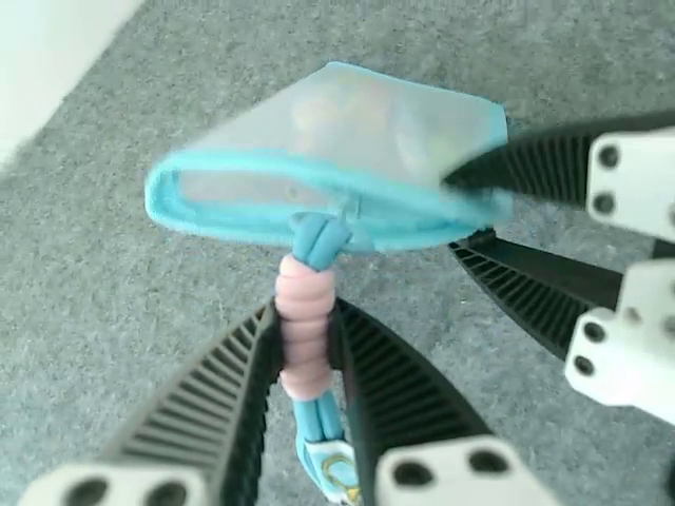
The depth of the spot at (x=12, y=19) is 40.9cm.
The distance separating the spot at (x=12, y=19) and the spot at (x=379, y=466) is roughly 50.0cm.
Of the spot at (x=379, y=466) and the spot at (x=657, y=444), the more distant from the viewpoint is the spot at (x=657, y=444).
The range from the camera to the spot at (x=493, y=369) is 29.7cm.
When the spot at (x=116, y=108) and the spot at (x=79, y=444) are compared by camera distance, the farther is the spot at (x=116, y=108).
